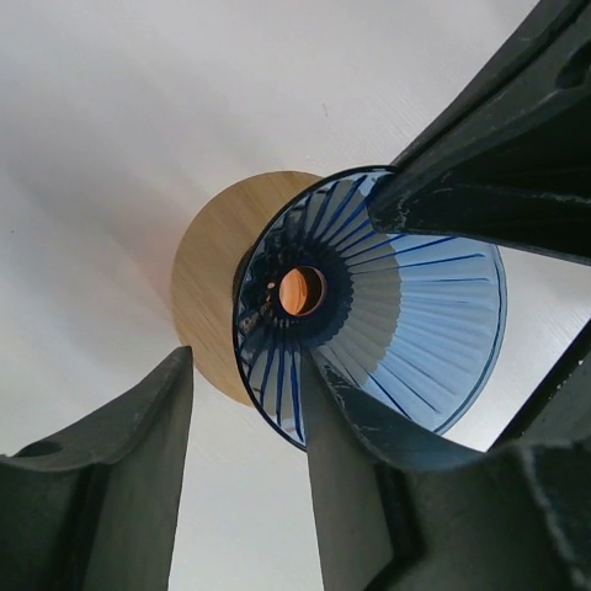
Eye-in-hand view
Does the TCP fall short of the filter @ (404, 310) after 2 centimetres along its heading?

yes

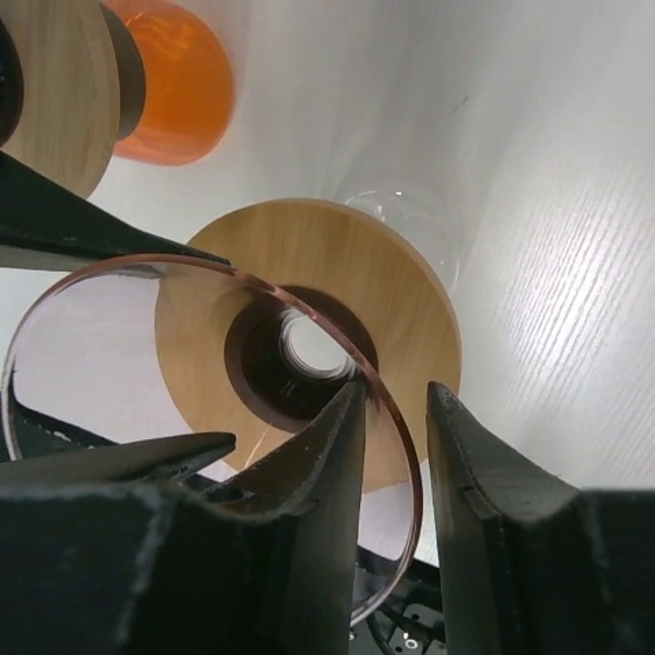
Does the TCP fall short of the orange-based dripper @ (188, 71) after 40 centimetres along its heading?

no

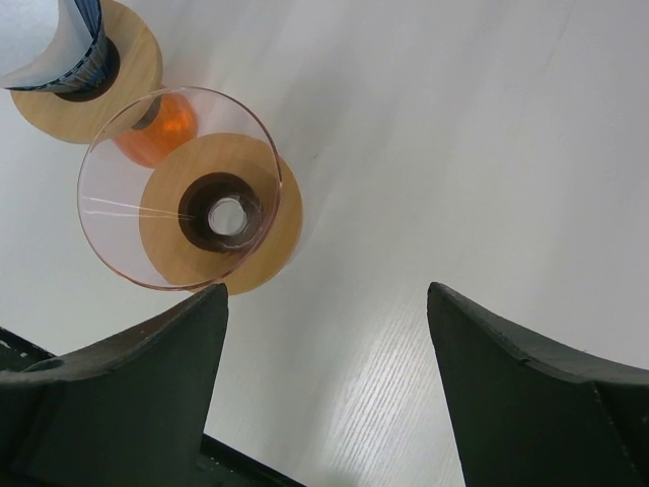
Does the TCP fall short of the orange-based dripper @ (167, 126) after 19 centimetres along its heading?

no

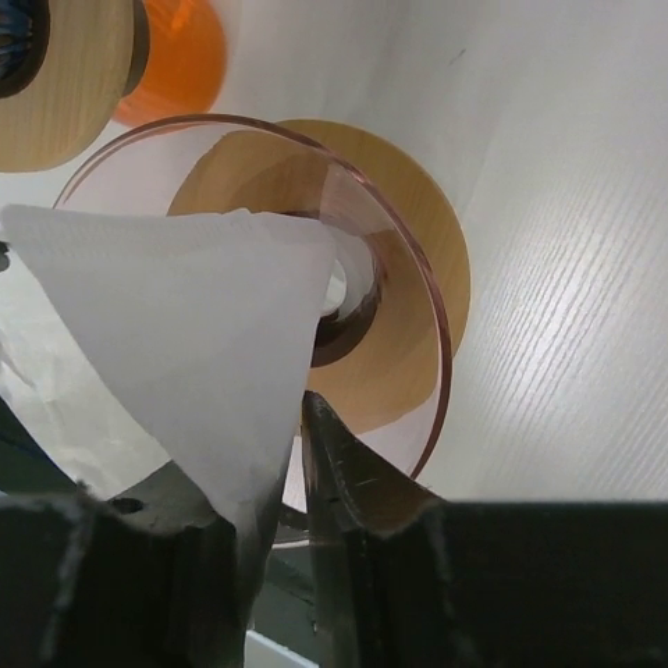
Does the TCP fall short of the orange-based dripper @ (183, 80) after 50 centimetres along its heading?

no

